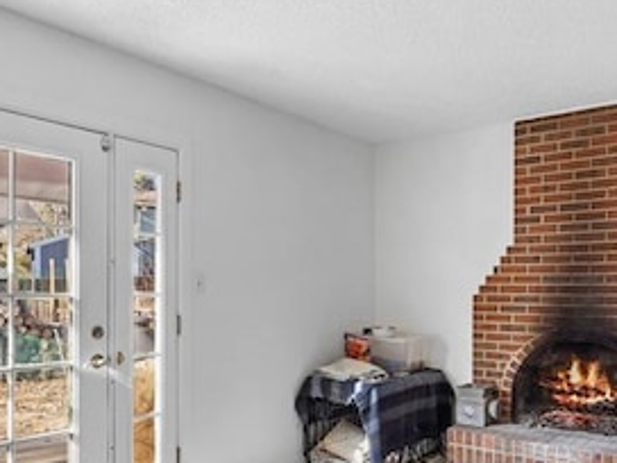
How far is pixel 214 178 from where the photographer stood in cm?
362

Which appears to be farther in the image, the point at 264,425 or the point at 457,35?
the point at 264,425

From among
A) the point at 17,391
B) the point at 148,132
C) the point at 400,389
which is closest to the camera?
the point at 17,391

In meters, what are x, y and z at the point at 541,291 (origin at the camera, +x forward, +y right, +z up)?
(3.94, 1.58, -0.41)

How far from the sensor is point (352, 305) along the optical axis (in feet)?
15.1

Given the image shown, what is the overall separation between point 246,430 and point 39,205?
180cm

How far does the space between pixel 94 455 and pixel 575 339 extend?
294 cm

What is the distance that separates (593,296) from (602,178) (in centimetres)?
75

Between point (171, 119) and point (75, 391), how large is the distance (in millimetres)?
1501

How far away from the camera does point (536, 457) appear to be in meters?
3.48

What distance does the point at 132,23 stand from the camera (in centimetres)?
282

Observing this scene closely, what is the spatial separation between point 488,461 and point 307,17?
9.30 ft

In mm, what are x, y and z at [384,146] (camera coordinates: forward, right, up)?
(4913, 633, 663)

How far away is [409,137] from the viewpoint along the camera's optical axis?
4701 millimetres

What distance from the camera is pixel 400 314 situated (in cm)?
467

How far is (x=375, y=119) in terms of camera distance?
422 centimetres

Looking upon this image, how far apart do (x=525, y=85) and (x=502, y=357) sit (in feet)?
5.97

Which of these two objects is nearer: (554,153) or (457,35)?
(457,35)

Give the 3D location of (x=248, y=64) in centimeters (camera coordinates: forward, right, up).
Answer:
(327, -29, 85)

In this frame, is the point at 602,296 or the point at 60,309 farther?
the point at 602,296

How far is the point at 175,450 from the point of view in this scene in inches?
129

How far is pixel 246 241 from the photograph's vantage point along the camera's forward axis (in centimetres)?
379

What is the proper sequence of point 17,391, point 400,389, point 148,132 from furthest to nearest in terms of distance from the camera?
point 400,389, point 148,132, point 17,391
